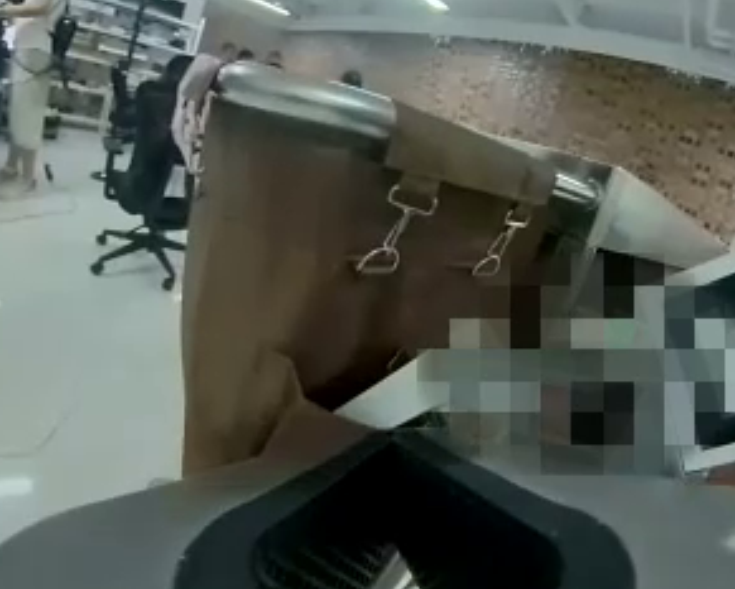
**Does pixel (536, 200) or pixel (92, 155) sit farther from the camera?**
pixel (92, 155)

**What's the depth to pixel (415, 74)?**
approximately 11.7 ft

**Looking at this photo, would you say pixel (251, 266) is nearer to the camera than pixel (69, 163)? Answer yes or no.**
yes

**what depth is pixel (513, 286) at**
approximately 1.1 ft

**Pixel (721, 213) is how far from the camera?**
approximately 7.2 ft

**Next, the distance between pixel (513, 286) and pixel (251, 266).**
approximately 0.7 ft

